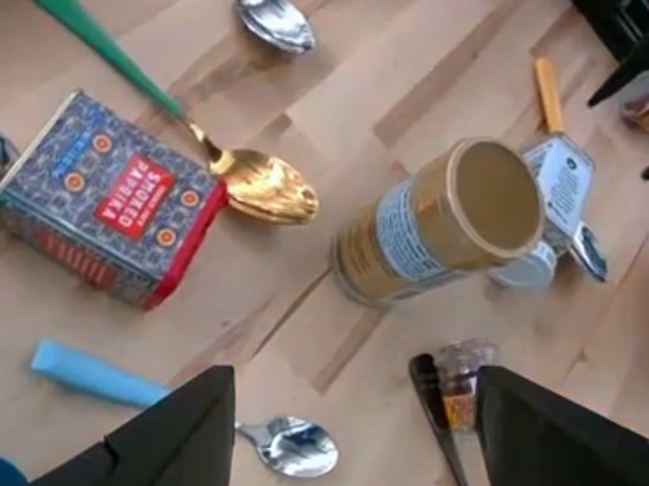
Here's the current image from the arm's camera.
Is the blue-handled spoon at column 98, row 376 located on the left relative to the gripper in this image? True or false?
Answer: true
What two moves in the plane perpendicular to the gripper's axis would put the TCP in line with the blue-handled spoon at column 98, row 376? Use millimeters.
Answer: left by 105; down by 73
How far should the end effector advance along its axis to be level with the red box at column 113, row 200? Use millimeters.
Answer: 155
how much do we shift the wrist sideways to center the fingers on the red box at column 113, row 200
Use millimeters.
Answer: left by 95
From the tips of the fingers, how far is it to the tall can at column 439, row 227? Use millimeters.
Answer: 164
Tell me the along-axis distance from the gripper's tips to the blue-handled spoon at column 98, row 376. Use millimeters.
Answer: 138
